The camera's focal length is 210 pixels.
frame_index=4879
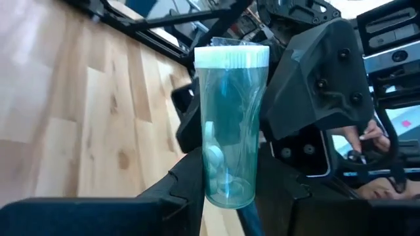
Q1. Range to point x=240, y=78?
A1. Around 77 mm

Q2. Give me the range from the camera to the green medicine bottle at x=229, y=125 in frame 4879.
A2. Around 83 mm

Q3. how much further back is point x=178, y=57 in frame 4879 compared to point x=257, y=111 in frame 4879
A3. Around 638 mm

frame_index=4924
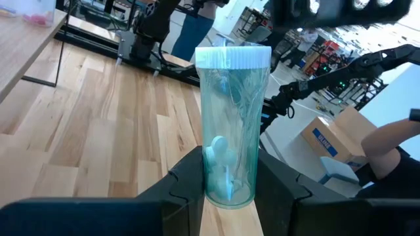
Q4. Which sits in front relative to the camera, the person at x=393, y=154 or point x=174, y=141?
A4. Point x=174, y=141

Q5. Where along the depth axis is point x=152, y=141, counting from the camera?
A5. Around 436 mm

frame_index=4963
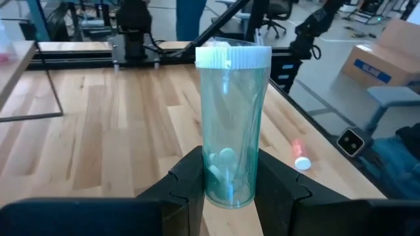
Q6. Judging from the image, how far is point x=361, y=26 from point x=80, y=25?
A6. Around 6289 mm

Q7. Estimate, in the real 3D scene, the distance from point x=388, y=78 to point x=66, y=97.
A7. Around 3327 mm

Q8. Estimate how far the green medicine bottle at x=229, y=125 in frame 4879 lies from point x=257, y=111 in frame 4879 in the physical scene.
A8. Around 13 mm

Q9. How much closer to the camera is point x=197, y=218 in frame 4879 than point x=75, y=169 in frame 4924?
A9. 243 mm

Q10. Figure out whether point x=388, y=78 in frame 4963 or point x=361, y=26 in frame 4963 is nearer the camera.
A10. Point x=388, y=78 in frame 4963

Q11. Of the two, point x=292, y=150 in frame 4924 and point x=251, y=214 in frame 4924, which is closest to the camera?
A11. Point x=251, y=214 in frame 4924

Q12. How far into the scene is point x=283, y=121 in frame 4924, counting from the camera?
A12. Around 3586 mm

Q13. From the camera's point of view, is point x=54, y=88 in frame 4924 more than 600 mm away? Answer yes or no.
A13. No

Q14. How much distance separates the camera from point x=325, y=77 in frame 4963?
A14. Around 2948 mm

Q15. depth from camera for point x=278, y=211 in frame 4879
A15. Around 71 mm

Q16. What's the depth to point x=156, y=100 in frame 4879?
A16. Around 517 mm

